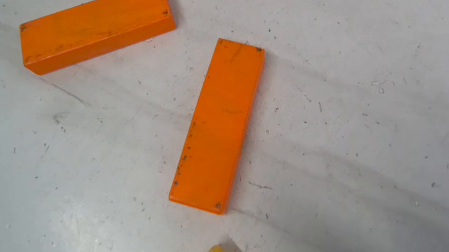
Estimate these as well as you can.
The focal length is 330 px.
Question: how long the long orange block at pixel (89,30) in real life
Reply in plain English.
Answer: It measures roughly 8.7 cm.

